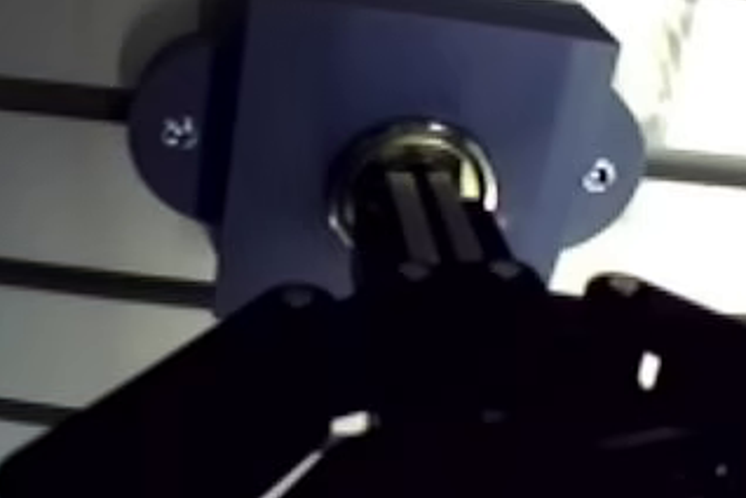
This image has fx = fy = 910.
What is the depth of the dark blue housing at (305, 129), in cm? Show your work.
Actual size ≈ 10.4 cm
Edges: (131, 150), (618, 94)
Size in the image = √((618 - 131)² + (150 - 94)²) = 490 px
Distance from the camera = focal length · actual size / size in the image = 910 · 10.4 / 490 = 19.3 cm
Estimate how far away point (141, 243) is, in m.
0.22
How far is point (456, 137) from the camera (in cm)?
17.6
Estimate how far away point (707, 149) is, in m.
0.21
